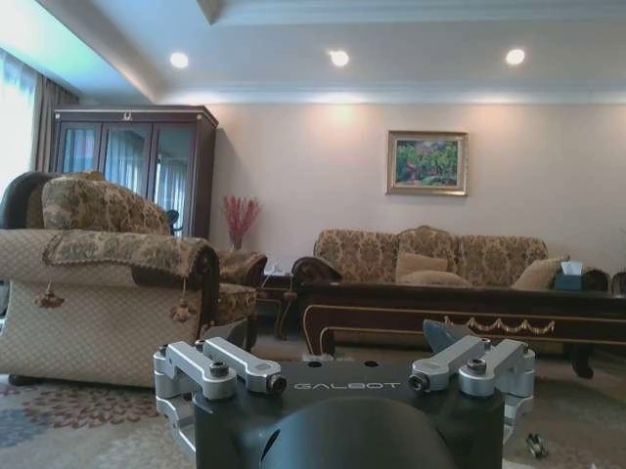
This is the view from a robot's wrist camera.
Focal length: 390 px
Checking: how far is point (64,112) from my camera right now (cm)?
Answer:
383.8 centimetres, roughly.
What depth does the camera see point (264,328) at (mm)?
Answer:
About 3571 millimetres from the camera.
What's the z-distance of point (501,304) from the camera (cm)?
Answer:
Approximately 164.4 centimetres.
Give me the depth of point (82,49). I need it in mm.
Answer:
It's roughly 3222 millimetres from the lens.
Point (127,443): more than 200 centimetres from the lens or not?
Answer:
No.
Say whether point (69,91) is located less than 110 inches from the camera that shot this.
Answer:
No.
